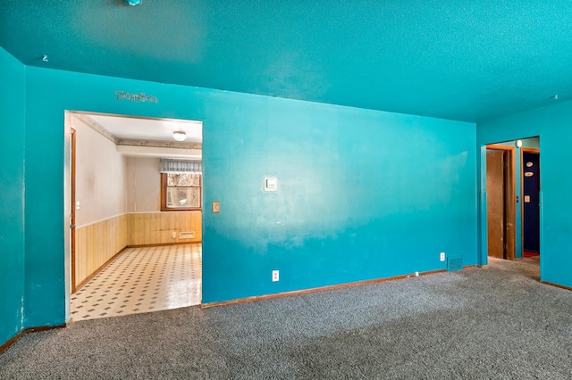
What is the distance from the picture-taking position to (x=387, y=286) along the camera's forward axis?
3627 mm

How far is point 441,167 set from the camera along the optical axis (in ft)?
14.2

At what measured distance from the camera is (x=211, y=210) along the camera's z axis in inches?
119

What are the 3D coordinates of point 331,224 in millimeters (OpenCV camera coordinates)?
(568, 433, 3596)

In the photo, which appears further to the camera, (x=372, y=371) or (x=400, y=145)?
(x=400, y=145)

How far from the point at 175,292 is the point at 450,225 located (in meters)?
4.04

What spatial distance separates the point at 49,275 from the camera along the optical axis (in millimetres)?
2510

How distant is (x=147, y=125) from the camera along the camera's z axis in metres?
4.70

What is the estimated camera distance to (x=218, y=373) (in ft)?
6.21

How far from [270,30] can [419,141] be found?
3038 mm

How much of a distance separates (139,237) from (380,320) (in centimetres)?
597

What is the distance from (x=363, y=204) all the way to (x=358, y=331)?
172 cm

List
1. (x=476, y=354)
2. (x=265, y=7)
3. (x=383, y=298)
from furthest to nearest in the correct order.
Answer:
(x=383, y=298)
(x=476, y=354)
(x=265, y=7)

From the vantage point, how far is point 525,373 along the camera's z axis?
1.88 m

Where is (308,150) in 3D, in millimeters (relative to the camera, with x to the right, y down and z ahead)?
(277, -484, 3477)

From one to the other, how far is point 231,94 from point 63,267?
230cm

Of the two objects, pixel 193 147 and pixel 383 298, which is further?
pixel 193 147

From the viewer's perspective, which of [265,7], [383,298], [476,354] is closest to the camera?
[265,7]

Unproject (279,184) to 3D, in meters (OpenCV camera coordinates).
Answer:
(-0.08, -0.07, 3.33)

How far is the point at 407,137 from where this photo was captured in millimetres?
4066

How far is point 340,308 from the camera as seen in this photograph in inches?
117

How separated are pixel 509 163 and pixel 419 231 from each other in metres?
2.51

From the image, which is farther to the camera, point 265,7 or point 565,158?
point 565,158
